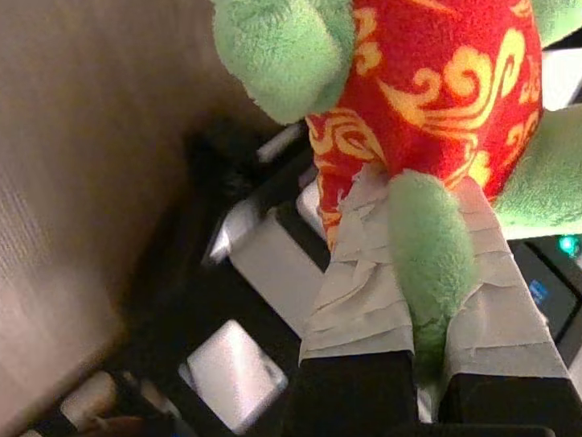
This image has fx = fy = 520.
| the bright green frog toy at (x=441, y=66) depth (from camera) | 4.3 inches. |
| pixel (x=194, y=142) depth (from camera) | 30.4 inches. |
| pixel (x=275, y=79) depth (from camera) | 4.4 inches. |
| pixel (x=443, y=98) depth (from camera) | 4.4 inches. |
